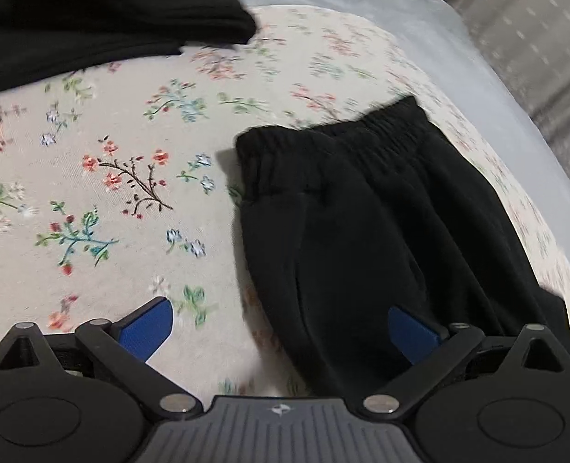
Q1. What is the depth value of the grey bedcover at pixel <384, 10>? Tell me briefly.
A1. Close to 61.4 centimetres.

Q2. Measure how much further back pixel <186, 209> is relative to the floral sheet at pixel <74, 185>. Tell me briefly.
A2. Approximately 3.4 centimetres.

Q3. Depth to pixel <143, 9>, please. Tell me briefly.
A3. Somewhere near 20.8 centimetres.

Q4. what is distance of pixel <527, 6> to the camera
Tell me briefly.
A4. Roughly 134.3 centimetres.

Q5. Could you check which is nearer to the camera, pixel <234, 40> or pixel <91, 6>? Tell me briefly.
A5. It's pixel <91, 6>.

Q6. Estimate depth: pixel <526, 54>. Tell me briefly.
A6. Roughly 150.7 centimetres.

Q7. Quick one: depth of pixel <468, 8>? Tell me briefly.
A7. 161.1 centimetres.

